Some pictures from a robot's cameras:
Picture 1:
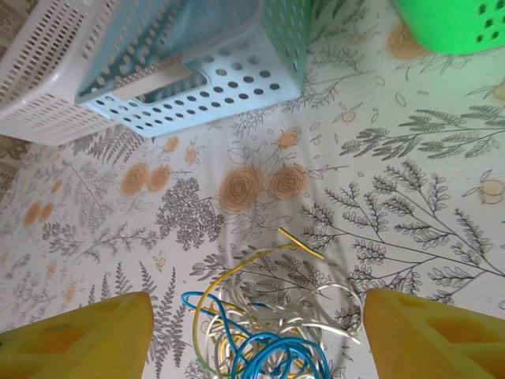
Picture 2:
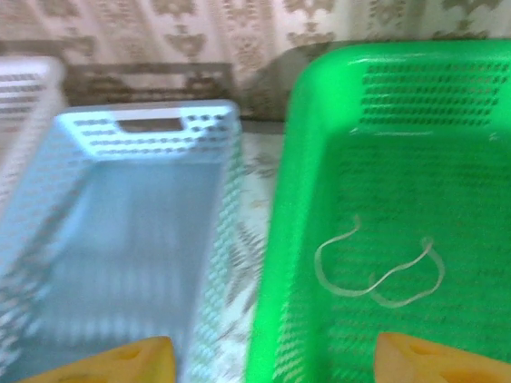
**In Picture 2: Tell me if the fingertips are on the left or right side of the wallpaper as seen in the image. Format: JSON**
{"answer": "right"}

